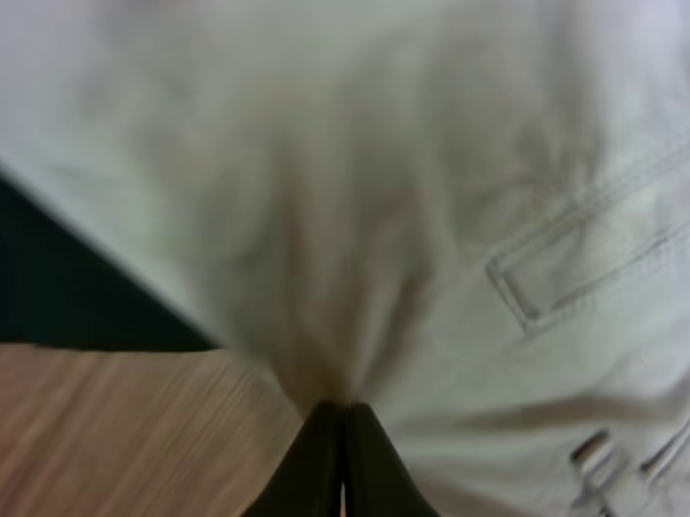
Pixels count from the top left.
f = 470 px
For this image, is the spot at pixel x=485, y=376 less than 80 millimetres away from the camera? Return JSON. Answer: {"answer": false}
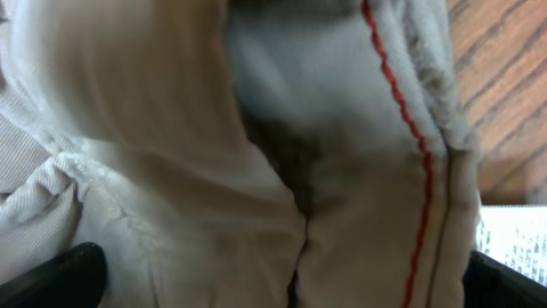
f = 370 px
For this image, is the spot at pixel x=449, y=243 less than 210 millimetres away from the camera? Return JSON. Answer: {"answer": true}
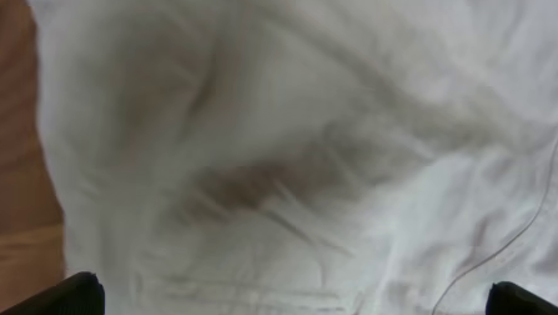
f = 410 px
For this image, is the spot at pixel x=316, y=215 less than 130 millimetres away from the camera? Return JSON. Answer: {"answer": false}
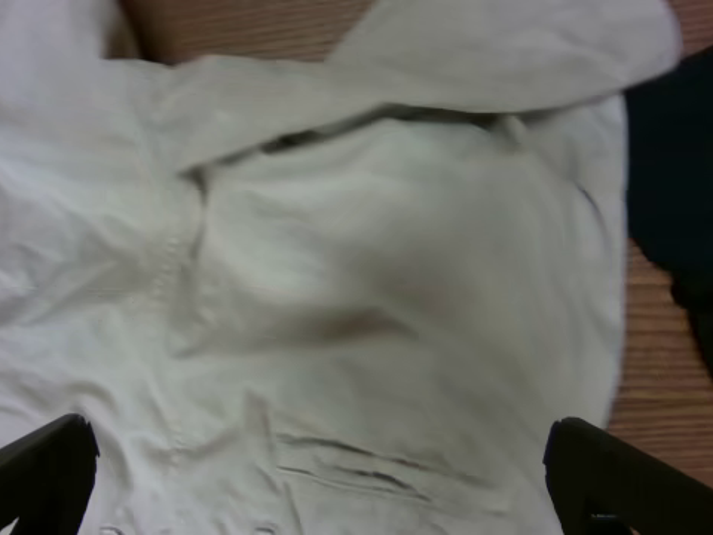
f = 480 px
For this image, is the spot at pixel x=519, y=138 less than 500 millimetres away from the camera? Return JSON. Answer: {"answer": true}
